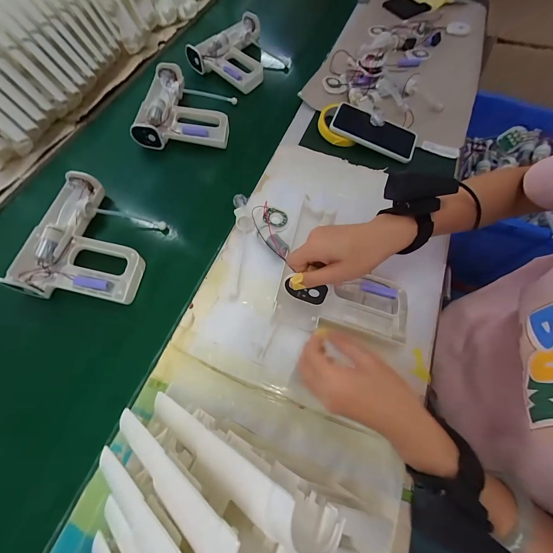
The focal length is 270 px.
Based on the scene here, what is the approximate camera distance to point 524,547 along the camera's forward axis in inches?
8.84

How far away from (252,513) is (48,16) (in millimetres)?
930

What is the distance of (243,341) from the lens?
0.370m

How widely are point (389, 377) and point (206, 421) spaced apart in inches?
8.09

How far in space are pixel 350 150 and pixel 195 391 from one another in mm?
495

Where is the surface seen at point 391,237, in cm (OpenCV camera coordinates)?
(12.3, -4.2, 29.1)

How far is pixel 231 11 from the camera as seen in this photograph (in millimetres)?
873

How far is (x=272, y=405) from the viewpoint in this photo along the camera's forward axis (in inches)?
13.33

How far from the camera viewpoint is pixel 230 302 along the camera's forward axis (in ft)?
1.287

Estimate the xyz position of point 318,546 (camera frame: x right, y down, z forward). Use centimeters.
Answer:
(2.8, 17.9, 17.9)

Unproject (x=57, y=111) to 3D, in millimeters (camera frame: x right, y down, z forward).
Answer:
(-454, -342, 562)

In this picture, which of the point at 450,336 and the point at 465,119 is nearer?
the point at 450,336

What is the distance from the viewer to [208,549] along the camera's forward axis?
161mm

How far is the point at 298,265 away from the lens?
12.55 inches

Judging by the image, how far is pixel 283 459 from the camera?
30.7 cm

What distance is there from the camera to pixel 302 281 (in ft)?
1.019

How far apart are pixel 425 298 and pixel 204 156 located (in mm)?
498

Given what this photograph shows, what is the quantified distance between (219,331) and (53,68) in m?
0.655

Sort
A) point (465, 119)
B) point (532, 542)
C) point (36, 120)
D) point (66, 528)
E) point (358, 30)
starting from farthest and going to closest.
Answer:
point (465, 119) > point (358, 30) > point (36, 120) > point (66, 528) > point (532, 542)

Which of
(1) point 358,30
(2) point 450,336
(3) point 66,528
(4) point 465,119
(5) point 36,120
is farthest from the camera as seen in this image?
(4) point 465,119

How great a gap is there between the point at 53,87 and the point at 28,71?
0.137 feet

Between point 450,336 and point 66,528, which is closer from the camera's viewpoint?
point 66,528

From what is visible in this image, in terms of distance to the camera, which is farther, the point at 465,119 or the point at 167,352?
the point at 465,119
